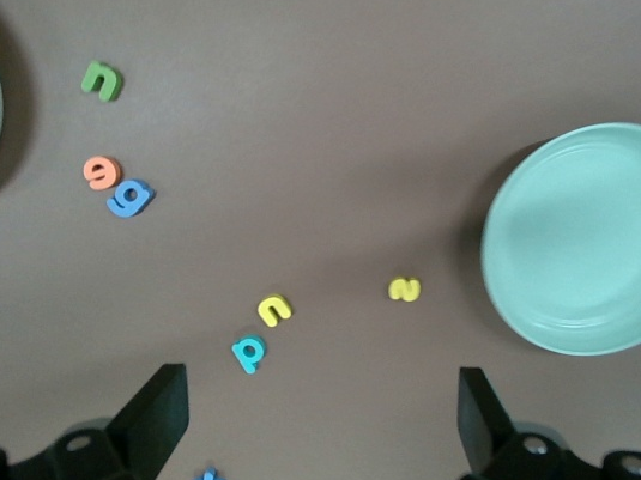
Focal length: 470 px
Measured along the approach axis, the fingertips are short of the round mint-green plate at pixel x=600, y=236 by 23.4 centimeters.
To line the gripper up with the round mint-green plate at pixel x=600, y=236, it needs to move 22.2 centimeters to the right.
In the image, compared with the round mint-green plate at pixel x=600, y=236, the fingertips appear lower.
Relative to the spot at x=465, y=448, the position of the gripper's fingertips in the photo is higher.
